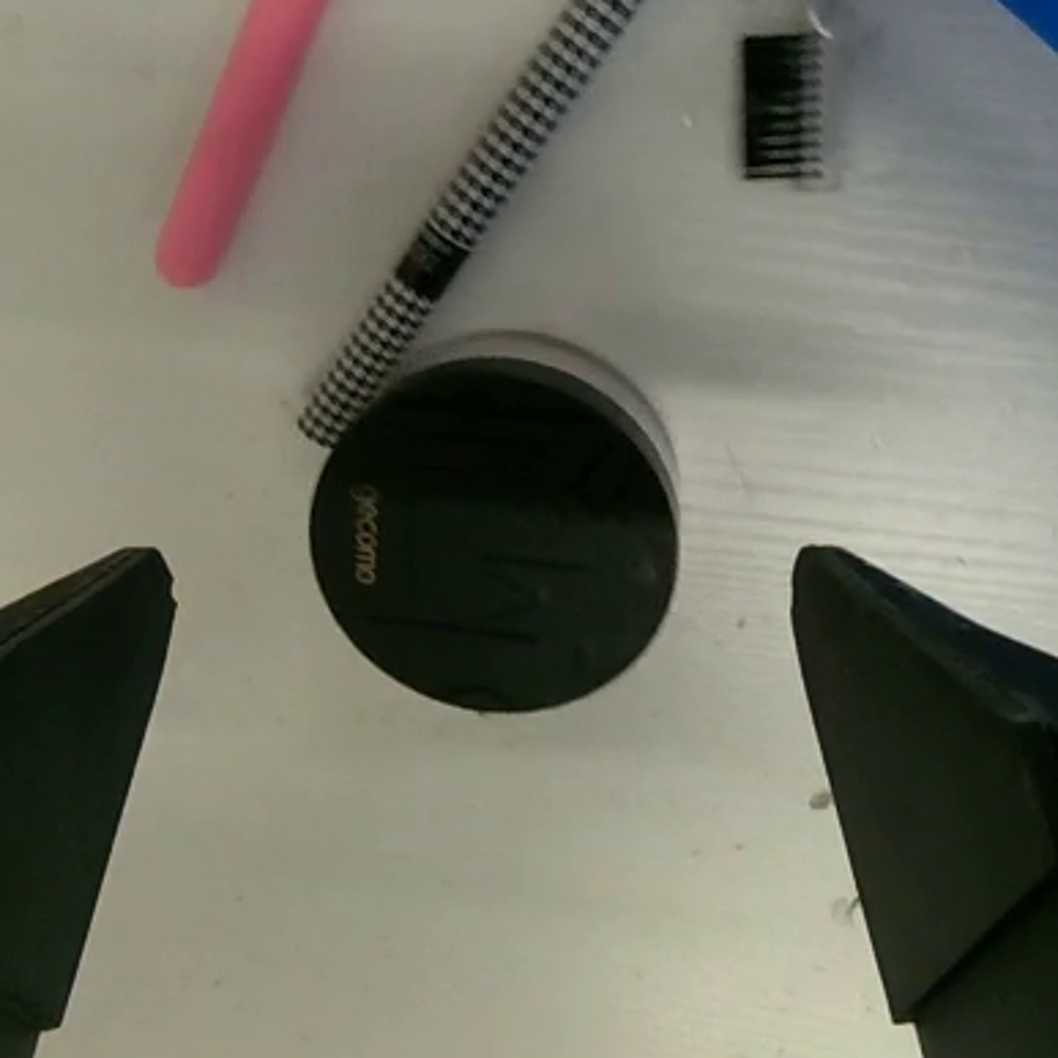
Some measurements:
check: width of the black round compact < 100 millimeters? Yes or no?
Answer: yes
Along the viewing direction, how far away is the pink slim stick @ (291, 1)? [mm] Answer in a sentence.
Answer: It's 170 millimeters away.
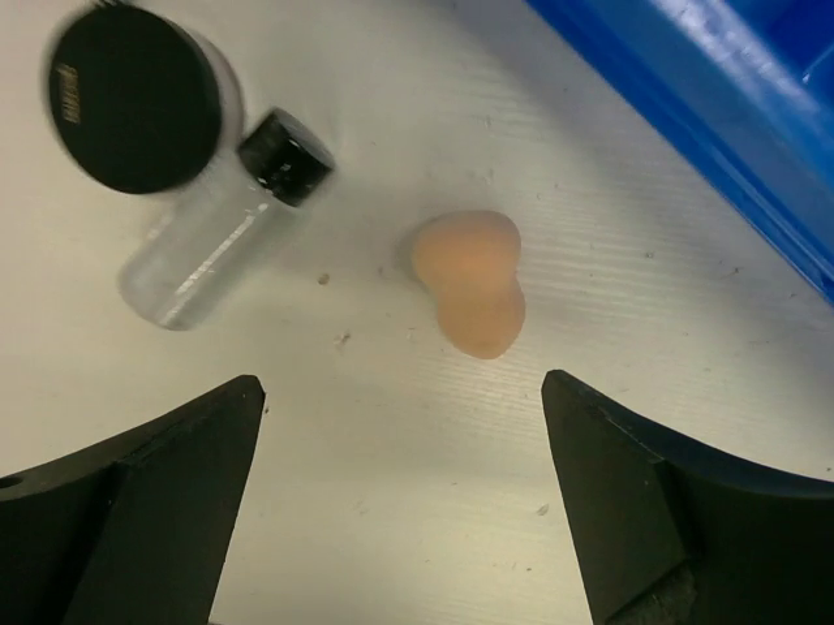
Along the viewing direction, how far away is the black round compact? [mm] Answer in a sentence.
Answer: It's 175 millimeters away.
